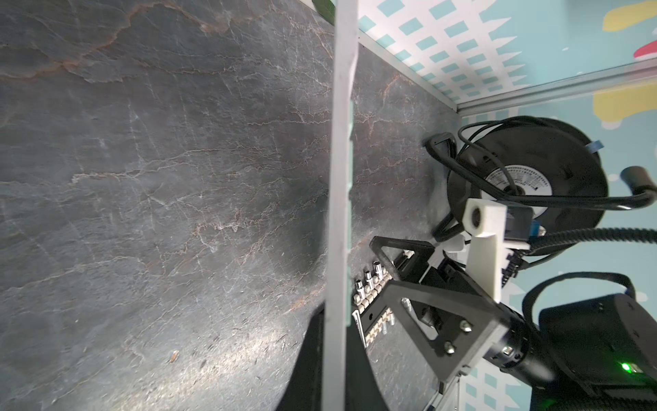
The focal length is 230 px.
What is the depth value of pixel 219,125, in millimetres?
208 mm, roughly.
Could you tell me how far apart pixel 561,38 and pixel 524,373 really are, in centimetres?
My estimate is 50.6 cm.
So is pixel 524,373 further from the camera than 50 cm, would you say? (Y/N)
N
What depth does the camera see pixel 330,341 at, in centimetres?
Pixel 330,341 sits about 6.6 cm away.
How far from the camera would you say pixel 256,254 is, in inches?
It's roughly 9.4 in from the lens.
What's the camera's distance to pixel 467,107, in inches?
Its depth is about 26.4 in.
